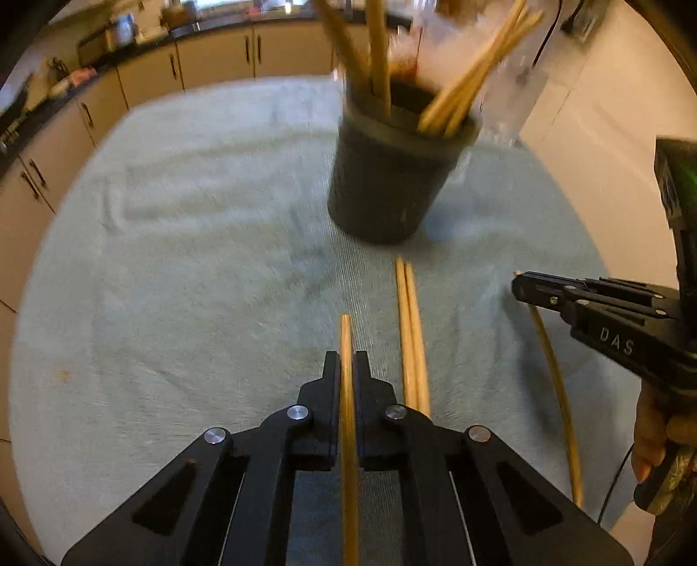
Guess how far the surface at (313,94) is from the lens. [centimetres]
Approximately 30.5 cm.

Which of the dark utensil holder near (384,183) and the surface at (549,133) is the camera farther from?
The surface at (549,133).

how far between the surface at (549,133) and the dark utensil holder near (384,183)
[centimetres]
Approximately 54.4 cm.

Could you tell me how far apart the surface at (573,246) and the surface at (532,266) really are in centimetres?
Approximately 11.3 cm.

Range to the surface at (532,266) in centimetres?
Approximately 20.6 cm.

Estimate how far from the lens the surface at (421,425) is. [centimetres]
Approximately 7.0 cm.

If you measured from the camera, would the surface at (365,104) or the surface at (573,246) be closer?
The surface at (365,104).

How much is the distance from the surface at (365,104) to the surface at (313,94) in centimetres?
Approximately 26.6 cm.

